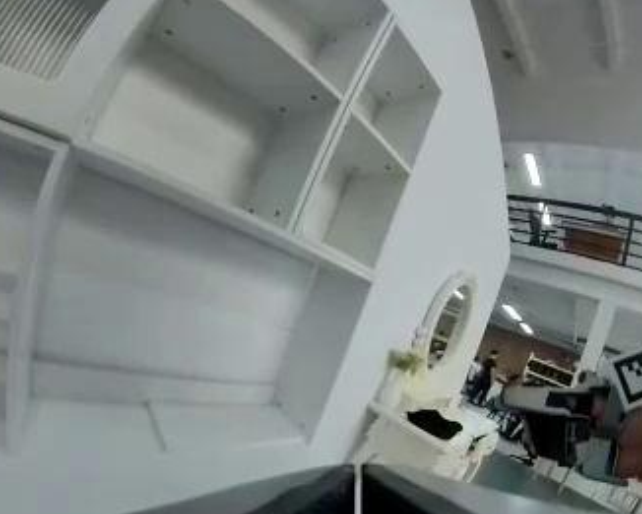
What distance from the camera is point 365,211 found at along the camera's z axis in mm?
876

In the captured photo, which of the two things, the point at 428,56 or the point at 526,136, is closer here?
the point at 428,56

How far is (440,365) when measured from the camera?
1727mm

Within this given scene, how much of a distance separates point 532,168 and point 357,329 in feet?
18.14

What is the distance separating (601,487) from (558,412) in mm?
4281

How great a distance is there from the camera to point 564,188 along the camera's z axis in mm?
4228

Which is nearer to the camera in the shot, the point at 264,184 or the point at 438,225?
the point at 264,184

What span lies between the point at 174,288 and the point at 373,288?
20.00 inches

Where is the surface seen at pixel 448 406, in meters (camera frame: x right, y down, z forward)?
(0.801, 0.925, 1.601)

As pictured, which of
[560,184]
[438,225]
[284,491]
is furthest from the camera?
[560,184]

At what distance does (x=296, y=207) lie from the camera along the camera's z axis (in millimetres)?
605

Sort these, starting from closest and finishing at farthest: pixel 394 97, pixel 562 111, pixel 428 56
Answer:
pixel 394 97 < pixel 428 56 < pixel 562 111

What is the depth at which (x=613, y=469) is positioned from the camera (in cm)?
18.7

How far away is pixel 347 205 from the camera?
0.94m

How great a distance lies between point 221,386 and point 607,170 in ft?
19.77

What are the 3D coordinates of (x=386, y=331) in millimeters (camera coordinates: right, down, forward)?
(296, 332, 1281)

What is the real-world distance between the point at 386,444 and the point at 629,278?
3.79 m

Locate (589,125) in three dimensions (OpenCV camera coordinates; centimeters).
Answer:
(395.3, -226.3, 349.5)

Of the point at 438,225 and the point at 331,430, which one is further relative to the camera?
the point at 438,225

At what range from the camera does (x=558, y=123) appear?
3.83 m

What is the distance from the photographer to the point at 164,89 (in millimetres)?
620

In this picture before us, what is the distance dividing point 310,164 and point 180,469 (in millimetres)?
675

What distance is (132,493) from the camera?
366 millimetres
